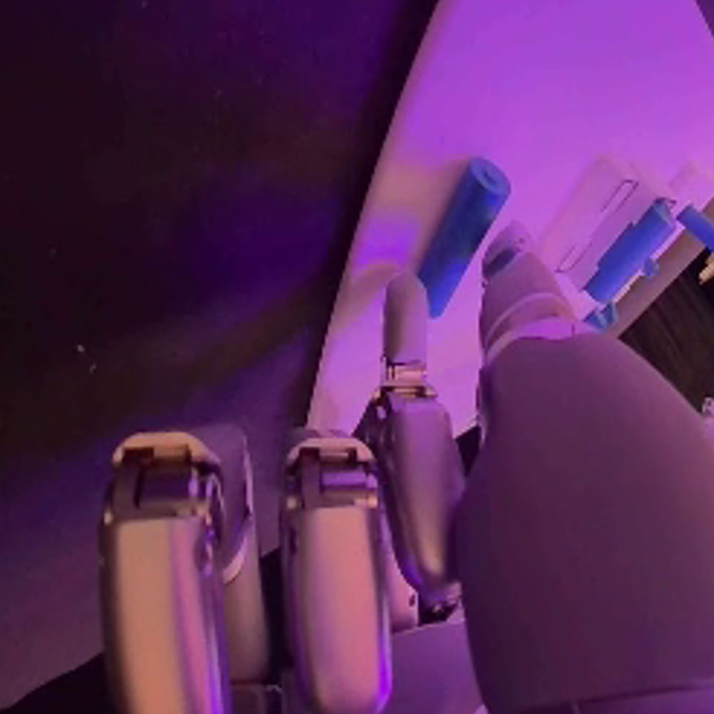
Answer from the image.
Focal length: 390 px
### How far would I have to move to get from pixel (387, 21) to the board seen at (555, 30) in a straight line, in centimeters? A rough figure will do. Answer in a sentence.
Measured in 3D, the distance from pixel (387, 21) to the board seen at (555, 30) is 5 centimeters.

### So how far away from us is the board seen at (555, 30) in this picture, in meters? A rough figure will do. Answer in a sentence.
The board seen at (555, 30) lies at roughly 0.08 meters from the camera.

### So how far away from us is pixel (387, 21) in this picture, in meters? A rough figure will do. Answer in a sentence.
The z-distance from the camera to pixel (387, 21) is 0.08 meters.

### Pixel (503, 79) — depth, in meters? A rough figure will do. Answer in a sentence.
Looking through the camera, pixel (503, 79) is about 0.09 meters away.

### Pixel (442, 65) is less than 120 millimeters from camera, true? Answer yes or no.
yes

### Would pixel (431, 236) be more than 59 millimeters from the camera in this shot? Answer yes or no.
yes

